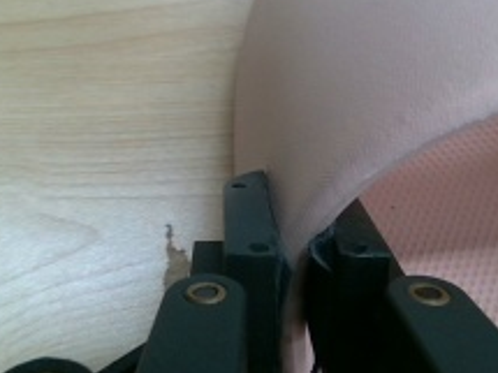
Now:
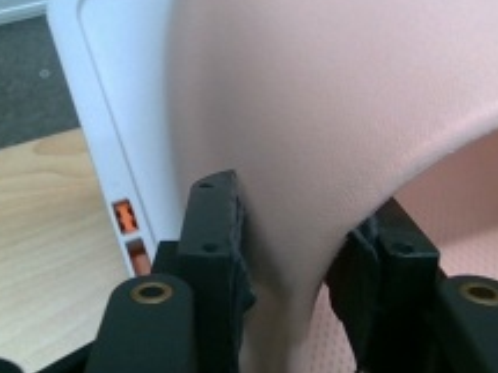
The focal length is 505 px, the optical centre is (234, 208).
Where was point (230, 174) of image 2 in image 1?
moved
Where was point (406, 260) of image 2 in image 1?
on the gripper
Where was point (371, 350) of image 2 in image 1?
on the gripper
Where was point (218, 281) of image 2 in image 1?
on the gripper
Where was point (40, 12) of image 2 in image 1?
out of view
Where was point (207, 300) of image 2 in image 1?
on the gripper
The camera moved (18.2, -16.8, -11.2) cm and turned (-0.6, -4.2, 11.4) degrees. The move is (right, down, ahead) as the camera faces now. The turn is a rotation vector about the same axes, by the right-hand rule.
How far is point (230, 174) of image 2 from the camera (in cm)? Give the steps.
In image 1: it moved, so can't triangulate
Estimated depth ≈ 10.5 cm
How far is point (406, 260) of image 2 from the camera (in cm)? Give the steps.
In image 1: it moves with the camera, so can't triangulate
Estimated depth ≈ 7.7 cm
